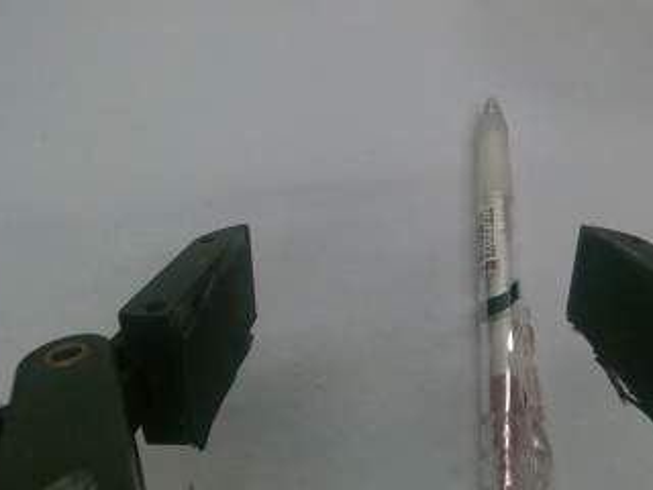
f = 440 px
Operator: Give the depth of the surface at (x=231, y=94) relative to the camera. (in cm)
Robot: 18
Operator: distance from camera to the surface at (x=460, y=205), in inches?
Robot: 6
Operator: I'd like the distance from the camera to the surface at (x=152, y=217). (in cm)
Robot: 15
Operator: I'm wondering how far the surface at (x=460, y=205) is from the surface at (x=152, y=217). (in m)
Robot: 0.10
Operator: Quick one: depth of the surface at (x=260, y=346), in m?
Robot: 0.13
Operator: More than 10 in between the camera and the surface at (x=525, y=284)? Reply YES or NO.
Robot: NO
